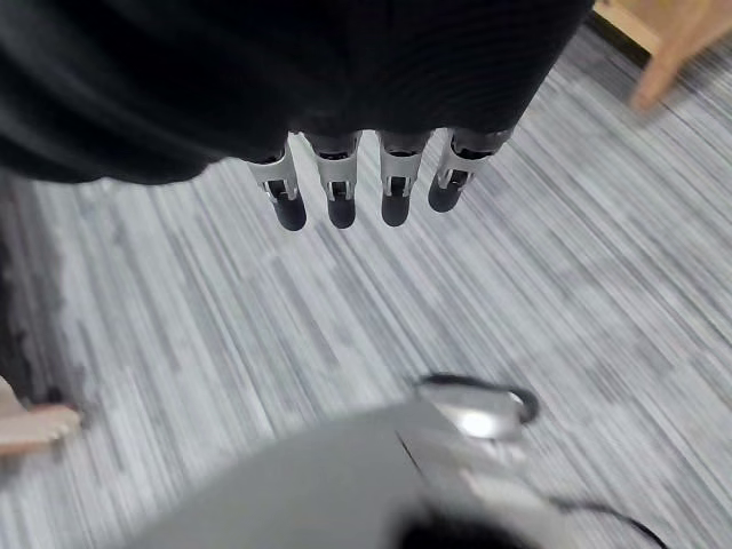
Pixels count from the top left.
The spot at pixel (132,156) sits 6.6 cm from the camera.
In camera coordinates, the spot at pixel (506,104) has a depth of 8.1 cm.
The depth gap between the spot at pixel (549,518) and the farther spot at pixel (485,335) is 33.0 cm.
